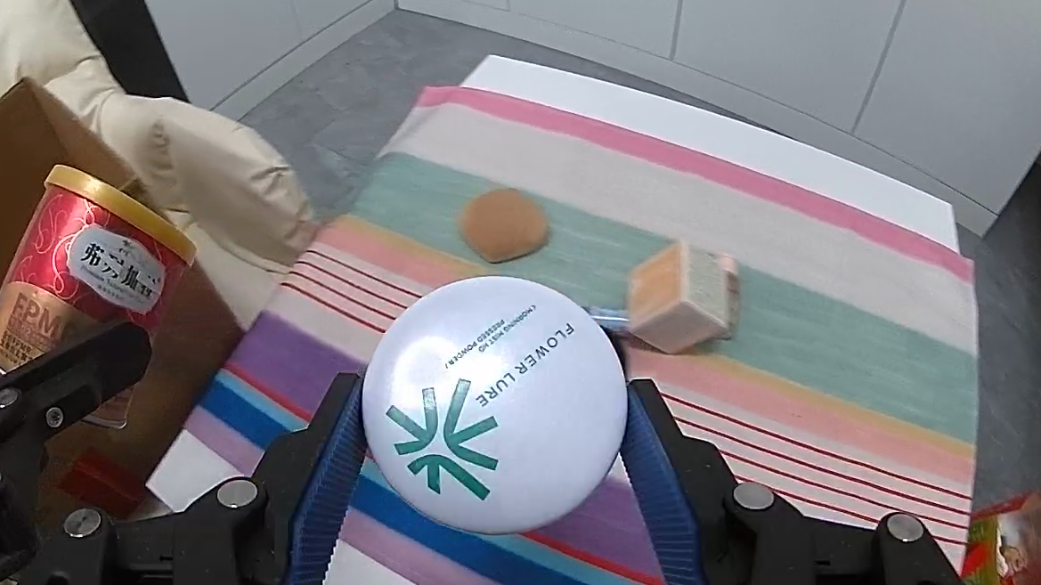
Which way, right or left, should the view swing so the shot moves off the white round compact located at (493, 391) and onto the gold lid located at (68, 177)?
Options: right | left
left
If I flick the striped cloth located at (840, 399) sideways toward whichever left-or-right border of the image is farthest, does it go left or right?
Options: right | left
left
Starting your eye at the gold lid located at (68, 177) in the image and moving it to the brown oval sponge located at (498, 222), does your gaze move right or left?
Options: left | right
right
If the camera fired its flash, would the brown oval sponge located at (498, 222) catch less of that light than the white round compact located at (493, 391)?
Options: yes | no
yes
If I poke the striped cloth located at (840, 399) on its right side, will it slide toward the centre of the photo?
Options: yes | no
yes
